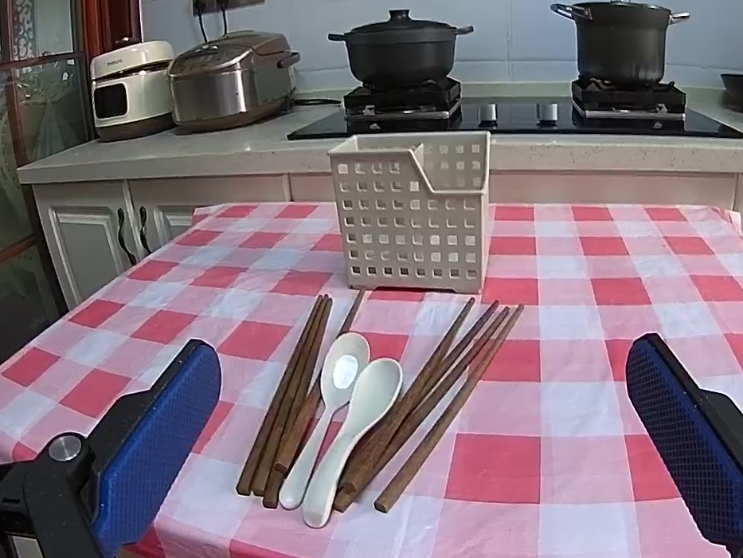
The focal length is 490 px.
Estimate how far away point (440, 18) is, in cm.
122.8
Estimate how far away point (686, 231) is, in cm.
59.5
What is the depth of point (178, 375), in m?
0.093
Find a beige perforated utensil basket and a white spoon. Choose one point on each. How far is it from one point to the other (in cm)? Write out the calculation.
Beige perforated utensil basket: pixel (414, 192), depth ≈ 45.8 cm
White spoon: pixel (379, 383), depth ≈ 34.0 cm
Difference across the image ≈ 14.3 cm
Depth difference = 45.8 - 34.0 = 11.8 cm
Distance = √(difference across the image² + depth difference²) = √(14.3² + 11.8²) = 18.5 cm
